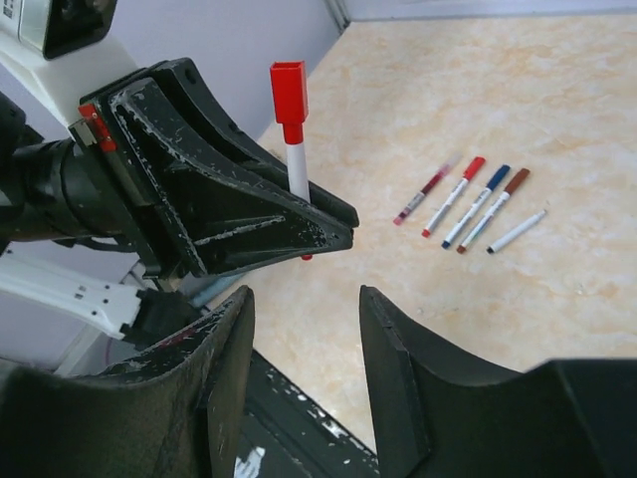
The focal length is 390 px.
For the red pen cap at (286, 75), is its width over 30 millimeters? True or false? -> False.
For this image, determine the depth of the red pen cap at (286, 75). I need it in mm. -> About 157 millimeters.
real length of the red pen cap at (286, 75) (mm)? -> About 33 millimeters.
